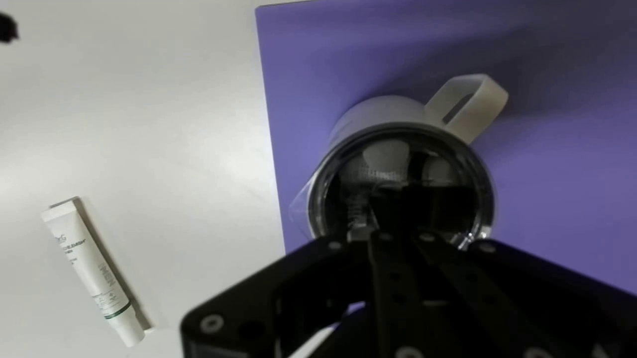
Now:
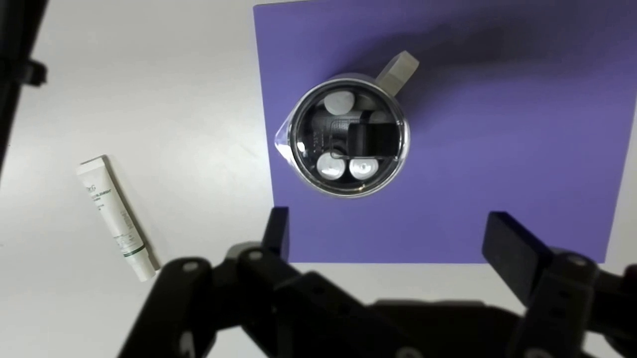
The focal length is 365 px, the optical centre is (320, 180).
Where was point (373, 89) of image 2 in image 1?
[441, 142]
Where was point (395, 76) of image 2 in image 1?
[473, 114]
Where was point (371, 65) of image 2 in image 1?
[419, 84]
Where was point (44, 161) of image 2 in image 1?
[5, 203]
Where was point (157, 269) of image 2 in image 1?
[147, 328]
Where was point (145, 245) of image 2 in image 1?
[131, 303]
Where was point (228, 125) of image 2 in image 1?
[227, 161]
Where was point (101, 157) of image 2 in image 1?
[72, 199]
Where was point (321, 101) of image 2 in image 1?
[357, 155]
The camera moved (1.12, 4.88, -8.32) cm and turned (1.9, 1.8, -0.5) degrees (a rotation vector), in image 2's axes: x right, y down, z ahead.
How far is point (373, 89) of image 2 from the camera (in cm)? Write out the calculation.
Match in image 1: (441, 142)
Lens distortion: small
Without the rotation = (441, 142) rotated by (-1.9, -1.8, 0.5) degrees = (428, 156)
Parallax in y = 156 - 89 = 67 px
Pixels from centre = 156 - 180 = -24 px
Depth = (focal length × move down - pixels from centre × move ahead) / parallax = (365 × 4.88 - (-24) × (-8.32)) / 67 = (1781.2 - 199.68) / 67 = 1581.52 / 67 = 23.6 cm
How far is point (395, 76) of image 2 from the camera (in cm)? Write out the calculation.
Match in image 1: (473, 114)
Lens distortion: small
Without the rotation = (473, 114) rotated by (-1.9, -1.8, 0.5) degrees = (459, 128)
Parallax in x = 459 - 395 = 64 px
Pixels from centre = 459 - 320 = 139 px
Depth = (focal length × move right - pixels from centre × move ahead) / parallax = (365 × 1.12 - 139 × (-8.32)) / 64 = (408.8 - (-1156.48)) / 64 = 1565.28 / 64 = 24.5 cm
